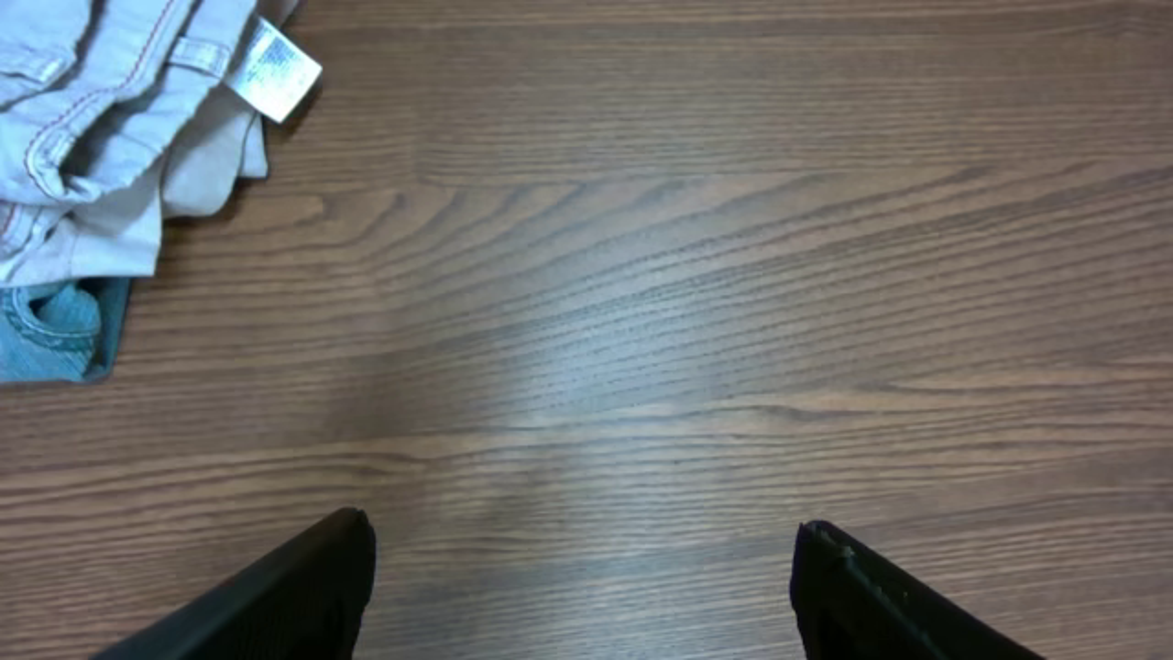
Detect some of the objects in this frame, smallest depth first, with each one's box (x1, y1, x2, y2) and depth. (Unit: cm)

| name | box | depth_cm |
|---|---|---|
| light blue denim clothing | [0, 0, 257, 257] | 22.9 |
| light blue denim clothing | [0, 279, 130, 383] | 24.0 |

